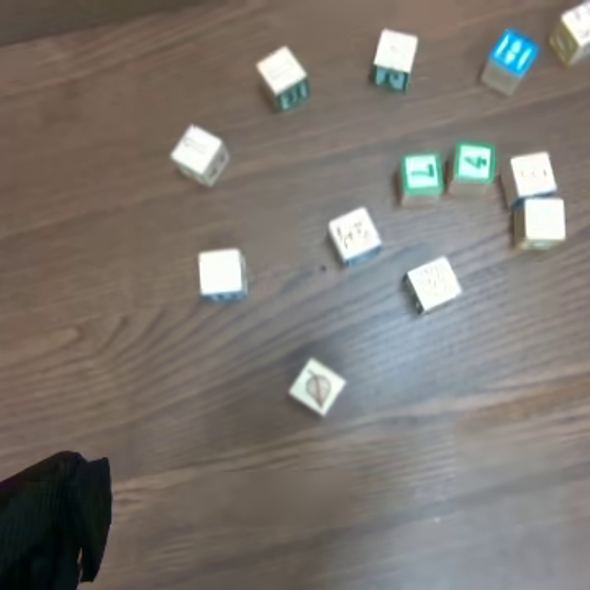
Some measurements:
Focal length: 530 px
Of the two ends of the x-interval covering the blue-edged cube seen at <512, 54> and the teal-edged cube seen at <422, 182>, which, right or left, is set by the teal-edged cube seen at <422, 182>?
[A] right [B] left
B
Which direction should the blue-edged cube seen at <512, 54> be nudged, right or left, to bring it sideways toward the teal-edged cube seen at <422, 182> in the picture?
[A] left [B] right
A
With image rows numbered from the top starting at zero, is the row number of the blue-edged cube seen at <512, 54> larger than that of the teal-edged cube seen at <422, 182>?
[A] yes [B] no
B
